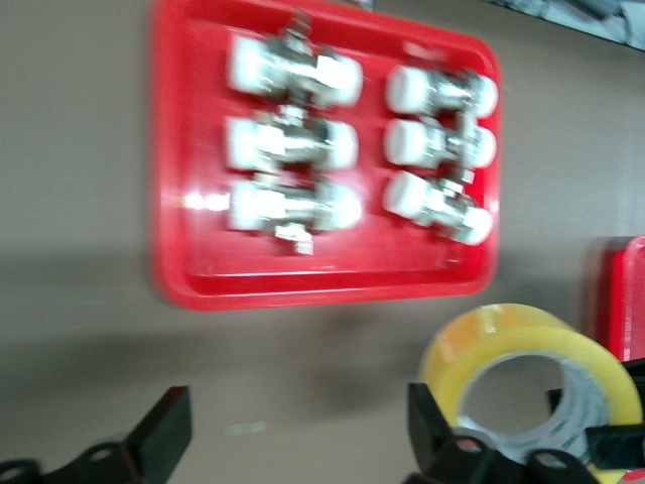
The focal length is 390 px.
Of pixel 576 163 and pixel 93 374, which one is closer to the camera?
pixel 93 374

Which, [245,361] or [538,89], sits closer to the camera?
[245,361]

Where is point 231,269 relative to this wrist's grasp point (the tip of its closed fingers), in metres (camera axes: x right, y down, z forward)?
(-0.074, -0.041, 0.184)

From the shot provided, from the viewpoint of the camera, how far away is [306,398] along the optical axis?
0.38 metres

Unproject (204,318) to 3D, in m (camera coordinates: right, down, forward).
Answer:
(-0.107, 0.063, 0.342)

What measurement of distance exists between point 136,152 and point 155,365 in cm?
17.8

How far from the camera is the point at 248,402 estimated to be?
360 millimetres

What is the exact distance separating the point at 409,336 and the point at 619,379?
0.21 metres

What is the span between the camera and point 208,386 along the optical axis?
1.136 ft

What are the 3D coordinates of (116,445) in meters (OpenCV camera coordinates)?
(-0.060, 0.057, 0.110)

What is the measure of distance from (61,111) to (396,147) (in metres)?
0.28

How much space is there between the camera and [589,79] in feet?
1.65

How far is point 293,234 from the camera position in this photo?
0.33 metres

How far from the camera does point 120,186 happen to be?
0.31m

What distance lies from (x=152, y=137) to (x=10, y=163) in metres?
0.10

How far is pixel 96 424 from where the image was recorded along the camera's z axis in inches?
12.40

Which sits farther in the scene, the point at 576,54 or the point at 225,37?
the point at 576,54

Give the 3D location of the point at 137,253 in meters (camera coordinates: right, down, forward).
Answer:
(-0.155, 0.006, 0.320)

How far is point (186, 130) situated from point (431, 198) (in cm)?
22.6

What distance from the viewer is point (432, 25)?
413 millimetres

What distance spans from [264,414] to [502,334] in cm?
23.7

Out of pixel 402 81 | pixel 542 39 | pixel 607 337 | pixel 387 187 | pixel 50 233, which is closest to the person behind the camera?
pixel 50 233

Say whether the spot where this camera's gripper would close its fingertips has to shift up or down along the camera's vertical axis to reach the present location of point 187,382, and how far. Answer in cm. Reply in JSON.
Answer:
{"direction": "down", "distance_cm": 5.7}

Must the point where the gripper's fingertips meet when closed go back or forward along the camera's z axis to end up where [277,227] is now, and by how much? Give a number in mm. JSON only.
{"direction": "forward", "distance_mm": 161}

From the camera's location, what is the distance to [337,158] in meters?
0.34

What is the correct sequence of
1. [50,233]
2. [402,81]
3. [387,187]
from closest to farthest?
[50,233] → [402,81] → [387,187]

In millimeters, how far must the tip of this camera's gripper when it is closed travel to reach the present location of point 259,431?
236
